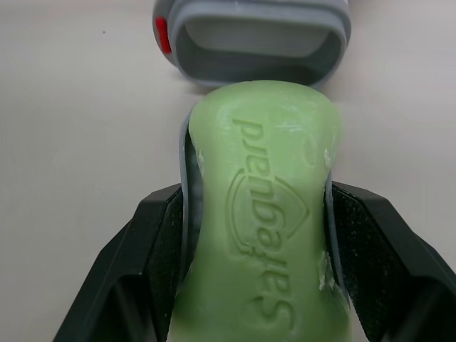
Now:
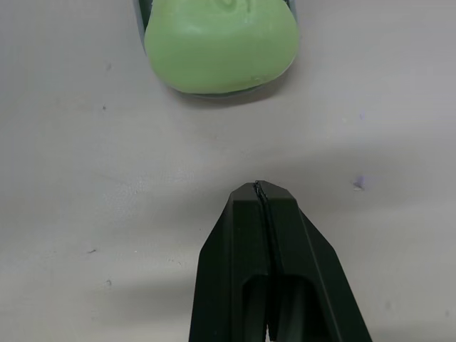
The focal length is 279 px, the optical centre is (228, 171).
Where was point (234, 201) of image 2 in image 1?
on the gripper
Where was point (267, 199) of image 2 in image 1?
on the gripper
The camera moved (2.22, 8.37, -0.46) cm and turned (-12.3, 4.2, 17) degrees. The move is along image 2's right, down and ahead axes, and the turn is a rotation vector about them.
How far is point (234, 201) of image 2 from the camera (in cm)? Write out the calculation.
Match in image 1: it moves with the camera, so can't triangulate
Estimated depth ≈ 8.1 cm
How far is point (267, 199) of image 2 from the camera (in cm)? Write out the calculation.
Match in image 1: it moves with the camera, so can't triangulate
Estimated depth ≈ 7.9 cm
